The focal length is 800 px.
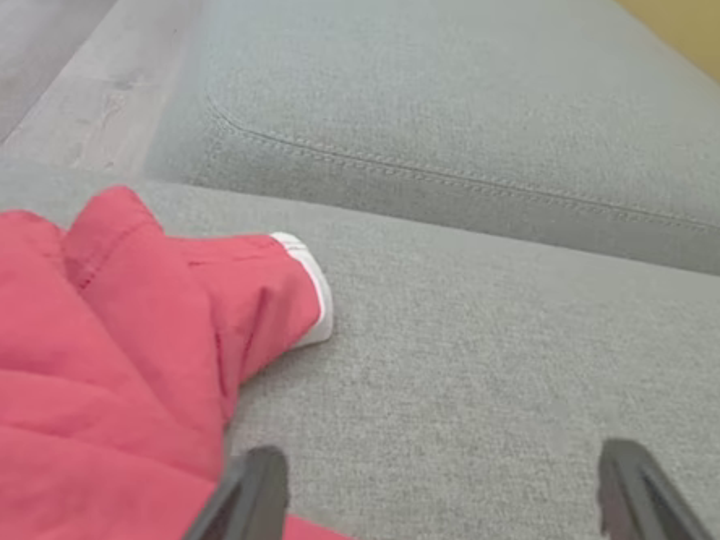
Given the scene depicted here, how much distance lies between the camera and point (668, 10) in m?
1.148

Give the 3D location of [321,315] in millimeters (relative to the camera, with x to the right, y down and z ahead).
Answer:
(-11, 14, 241)

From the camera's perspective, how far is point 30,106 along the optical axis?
4.272 ft

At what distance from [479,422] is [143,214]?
110 millimetres

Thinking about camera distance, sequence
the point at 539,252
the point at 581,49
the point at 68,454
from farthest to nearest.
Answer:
1. the point at 581,49
2. the point at 539,252
3. the point at 68,454

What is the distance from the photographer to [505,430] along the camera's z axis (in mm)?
221

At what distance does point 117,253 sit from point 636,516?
0.169m

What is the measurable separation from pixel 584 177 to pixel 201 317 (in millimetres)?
398

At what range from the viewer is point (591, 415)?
9.22 inches

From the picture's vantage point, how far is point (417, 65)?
601mm

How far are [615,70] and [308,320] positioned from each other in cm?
55.6

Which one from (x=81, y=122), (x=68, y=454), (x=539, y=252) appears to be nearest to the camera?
(x=68, y=454)

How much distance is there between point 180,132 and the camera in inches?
21.96

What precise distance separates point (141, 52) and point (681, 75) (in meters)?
1.114

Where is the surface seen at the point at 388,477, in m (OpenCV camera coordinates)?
(0.007, 0.052, 0.196)

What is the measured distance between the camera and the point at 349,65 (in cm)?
58.1

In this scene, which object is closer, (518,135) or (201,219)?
(201,219)

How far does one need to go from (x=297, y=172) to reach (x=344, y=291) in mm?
244

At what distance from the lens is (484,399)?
0.763ft

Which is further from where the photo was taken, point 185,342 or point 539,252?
point 539,252

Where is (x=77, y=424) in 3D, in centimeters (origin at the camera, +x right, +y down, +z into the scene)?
(-5.2, 2.9, 15.0)

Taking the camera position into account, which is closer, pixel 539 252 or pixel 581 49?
pixel 539 252

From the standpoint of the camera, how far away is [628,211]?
1.775ft
